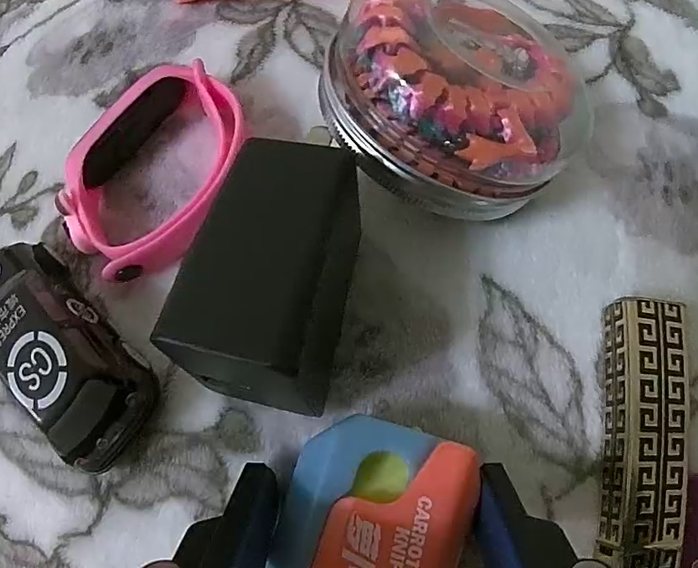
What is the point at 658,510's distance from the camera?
102mm

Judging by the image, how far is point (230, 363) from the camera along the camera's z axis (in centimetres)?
9.2

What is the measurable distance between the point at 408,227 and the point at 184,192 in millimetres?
66

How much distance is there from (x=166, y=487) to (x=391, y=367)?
0.219ft

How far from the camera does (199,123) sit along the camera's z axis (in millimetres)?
153

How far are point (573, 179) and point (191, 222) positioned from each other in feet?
0.37

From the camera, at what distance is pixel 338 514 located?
10.0cm

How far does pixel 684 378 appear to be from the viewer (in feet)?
0.37

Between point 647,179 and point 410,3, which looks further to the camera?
point 647,179

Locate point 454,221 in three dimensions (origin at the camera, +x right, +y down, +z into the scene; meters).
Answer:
(0.029, -0.018, 0.141)

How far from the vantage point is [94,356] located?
109mm

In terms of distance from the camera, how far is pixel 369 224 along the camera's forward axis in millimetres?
141

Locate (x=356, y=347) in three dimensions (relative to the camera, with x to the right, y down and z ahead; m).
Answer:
(0.002, 0.016, 0.131)

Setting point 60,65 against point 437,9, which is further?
point 60,65

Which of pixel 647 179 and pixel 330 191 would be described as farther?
pixel 647 179

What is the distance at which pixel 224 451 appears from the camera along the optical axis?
12.3cm

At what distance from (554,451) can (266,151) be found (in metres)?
0.10

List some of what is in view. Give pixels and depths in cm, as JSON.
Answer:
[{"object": "orange-and-blue plastic carrot knife", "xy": [372, 563], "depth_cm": 9.5}]
